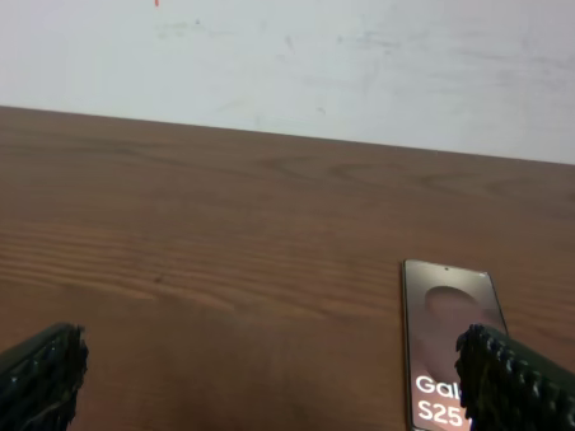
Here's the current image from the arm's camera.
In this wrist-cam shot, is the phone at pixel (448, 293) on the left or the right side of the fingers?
Right, as far as I can tell.
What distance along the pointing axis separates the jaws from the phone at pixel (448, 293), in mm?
212 millimeters.
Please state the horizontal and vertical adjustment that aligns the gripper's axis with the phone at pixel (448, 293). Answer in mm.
The gripper should go 146 millimeters right and 152 millimeters down.
